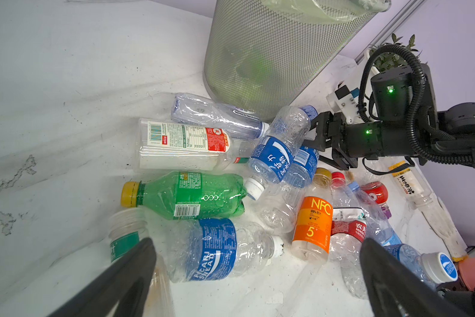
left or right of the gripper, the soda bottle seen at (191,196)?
The soda bottle seen at (191,196)? left.
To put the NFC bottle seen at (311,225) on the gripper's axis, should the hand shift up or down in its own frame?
To aim directly at the NFC bottle seen at (311,225), the end effector must shift, in its own frame, down.
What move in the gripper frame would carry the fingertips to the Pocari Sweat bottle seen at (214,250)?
The fingertips will meet the Pocari Sweat bottle seen at (214,250) after a gripper-frame move of 5 cm to the left, 14 cm down and 10 cm forward.
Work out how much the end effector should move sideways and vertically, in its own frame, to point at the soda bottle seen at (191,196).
The in-plane displacement from the gripper axis to the soda bottle seen at (191,196) amounts to 9 cm to the left and 10 cm down.
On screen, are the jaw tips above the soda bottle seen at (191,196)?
Nope.
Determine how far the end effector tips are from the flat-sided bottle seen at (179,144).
Close to 22 cm.
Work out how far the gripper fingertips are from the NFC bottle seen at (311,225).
I estimate 25 cm.
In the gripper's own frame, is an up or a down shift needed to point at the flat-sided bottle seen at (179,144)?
To aim directly at the flat-sided bottle seen at (179,144), the end effector must shift, in its own frame, down.
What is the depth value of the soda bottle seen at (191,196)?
The soda bottle seen at (191,196) sits about 26 cm away.
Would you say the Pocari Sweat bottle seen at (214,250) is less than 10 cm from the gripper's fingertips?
nope
